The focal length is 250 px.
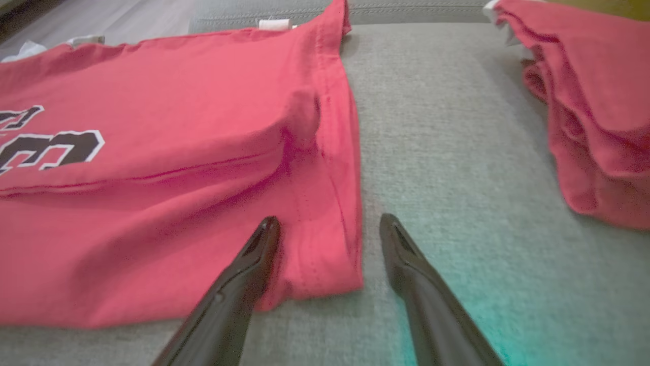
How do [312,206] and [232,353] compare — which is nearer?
[232,353]

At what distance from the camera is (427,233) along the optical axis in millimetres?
97

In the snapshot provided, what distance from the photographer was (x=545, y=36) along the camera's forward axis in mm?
112

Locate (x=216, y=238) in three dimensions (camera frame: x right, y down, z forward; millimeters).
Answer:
(-44, 14, 100)

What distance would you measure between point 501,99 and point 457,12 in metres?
0.291

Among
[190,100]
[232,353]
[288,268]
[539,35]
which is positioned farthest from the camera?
[190,100]

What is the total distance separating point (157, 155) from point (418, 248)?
0.109m

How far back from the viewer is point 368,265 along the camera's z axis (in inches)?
3.64

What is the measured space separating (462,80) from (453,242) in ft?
0.365

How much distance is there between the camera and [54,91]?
0.598 ft

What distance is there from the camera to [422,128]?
12.7 centimetres

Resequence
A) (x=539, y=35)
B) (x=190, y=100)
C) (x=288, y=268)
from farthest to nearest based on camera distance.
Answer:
(x=190, y=100)
(x=539, y=35)
(x=288, y=268)

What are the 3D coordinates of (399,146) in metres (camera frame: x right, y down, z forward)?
(0.036, -0.028, 0.122)

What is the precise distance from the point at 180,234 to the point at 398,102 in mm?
128

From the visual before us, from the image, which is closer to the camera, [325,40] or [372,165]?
[372,165]

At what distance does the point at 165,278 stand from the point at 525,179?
0.498ft

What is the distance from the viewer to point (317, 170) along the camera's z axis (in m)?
0.108

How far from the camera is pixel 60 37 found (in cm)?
129.0

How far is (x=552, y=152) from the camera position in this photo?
108mm

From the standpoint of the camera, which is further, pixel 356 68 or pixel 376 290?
pixel 356 68

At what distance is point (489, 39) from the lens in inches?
7.32

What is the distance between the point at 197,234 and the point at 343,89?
0.105m

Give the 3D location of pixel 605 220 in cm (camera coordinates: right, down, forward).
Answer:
(10.7, 0.6, 9.1)
